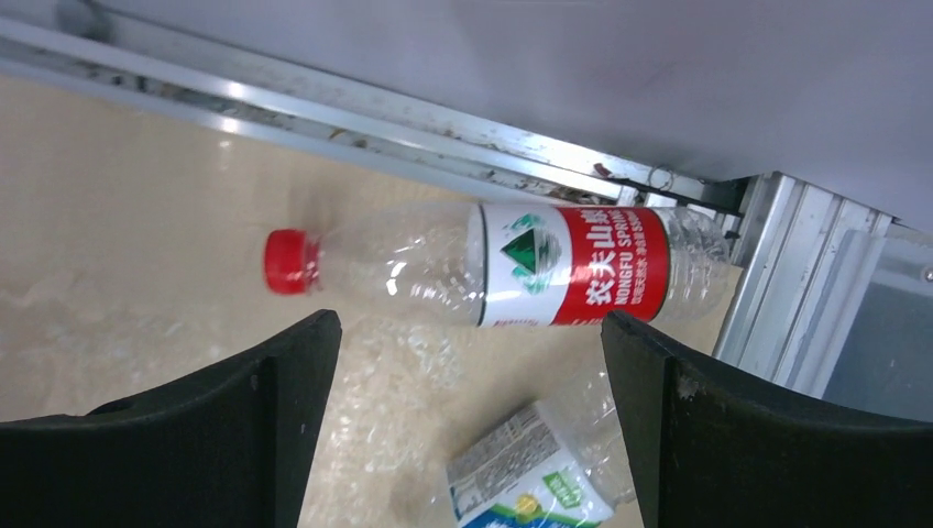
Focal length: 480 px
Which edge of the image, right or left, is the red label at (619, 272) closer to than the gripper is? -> right
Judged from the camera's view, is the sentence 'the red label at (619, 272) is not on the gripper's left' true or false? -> true
